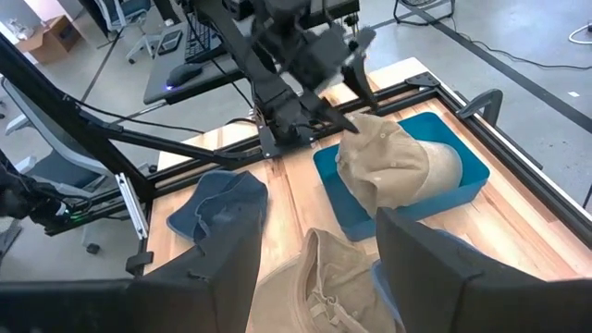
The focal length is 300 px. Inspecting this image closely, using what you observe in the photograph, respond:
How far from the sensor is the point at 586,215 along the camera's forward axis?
1.457 ft

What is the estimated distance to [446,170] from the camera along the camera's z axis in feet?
1.614

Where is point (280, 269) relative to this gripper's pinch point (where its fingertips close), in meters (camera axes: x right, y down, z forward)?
(-0.031, 0.140, 0.361)

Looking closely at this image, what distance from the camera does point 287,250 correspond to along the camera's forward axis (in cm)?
55.5

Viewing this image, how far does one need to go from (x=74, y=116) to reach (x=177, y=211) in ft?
0.879

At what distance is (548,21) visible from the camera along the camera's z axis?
7.137ft

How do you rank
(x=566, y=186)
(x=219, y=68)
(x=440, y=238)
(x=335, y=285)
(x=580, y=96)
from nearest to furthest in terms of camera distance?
(x=440, y=238) < (x=335, y=285) < (x=219, y=68) < (x=566, y=186) < (x=580, y=96)

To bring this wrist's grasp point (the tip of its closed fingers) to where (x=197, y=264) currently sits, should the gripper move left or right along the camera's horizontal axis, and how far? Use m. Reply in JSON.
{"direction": "left", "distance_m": 0.031}

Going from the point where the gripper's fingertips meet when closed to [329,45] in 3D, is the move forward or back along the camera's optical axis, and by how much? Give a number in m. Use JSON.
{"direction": "forward", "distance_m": 0.248}

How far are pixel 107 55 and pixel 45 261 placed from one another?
10.742ft

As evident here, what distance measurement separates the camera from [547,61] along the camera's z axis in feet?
6.272

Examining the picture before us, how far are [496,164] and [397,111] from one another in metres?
0.241

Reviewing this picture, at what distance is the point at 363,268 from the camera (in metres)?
0.475

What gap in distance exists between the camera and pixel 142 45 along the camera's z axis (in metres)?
4.275

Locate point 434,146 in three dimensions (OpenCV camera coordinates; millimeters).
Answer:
(238, -38, 507)

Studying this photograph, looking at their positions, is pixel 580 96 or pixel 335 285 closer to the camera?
pixel 335 285

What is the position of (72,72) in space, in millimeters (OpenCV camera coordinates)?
(-3244, -1410, 4345)

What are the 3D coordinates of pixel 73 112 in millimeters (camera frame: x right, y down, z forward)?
(-407, -104, 547)

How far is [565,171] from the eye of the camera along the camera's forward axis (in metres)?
1.402

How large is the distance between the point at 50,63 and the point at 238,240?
6565mm

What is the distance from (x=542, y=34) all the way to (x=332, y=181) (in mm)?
2435

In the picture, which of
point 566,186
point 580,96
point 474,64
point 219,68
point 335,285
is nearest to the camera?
point 335,285

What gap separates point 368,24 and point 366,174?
275.8cm

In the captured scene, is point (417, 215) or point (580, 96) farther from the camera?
point (580, 96)

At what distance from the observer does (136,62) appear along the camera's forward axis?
3958 mm

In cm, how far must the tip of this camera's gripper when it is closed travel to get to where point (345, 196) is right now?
49.8

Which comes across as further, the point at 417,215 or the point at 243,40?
the point at 243,40
